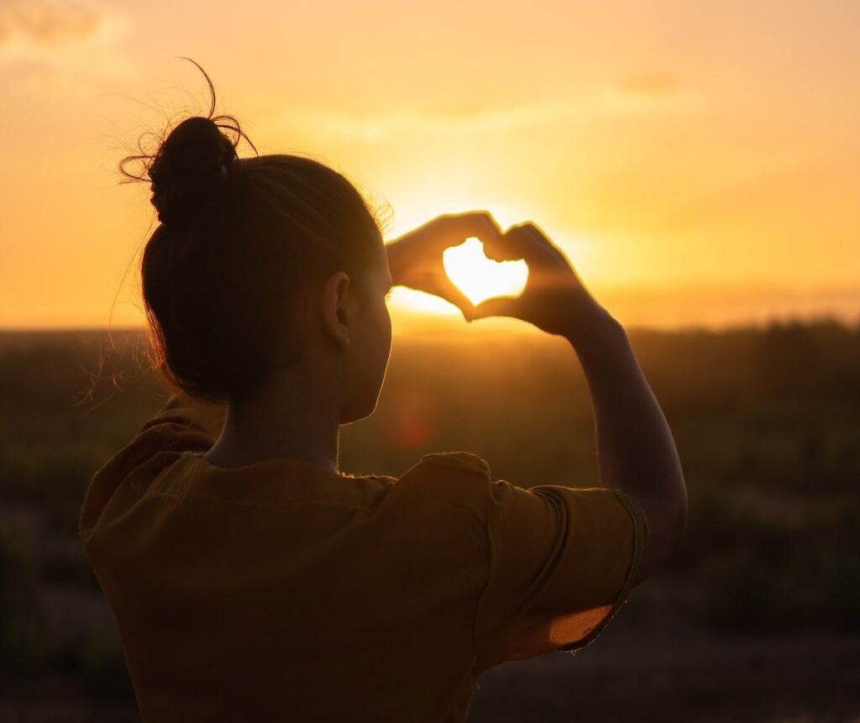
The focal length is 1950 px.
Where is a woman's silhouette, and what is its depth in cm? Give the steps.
Pixel: (281, 501)
Edge pixels: (147, 160), (488, 666)
Size in pixels = sqrt((488 - 147)**2 + (666 - 160)**2) = 610 px
Physical size ~ 51.0 cm
Depth = focal length * physical size / size in pixels = 1950 * 51.0 / 610 = 163.0 cm
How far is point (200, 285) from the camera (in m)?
1.630
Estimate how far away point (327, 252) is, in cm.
164.4
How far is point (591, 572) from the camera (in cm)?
158.1
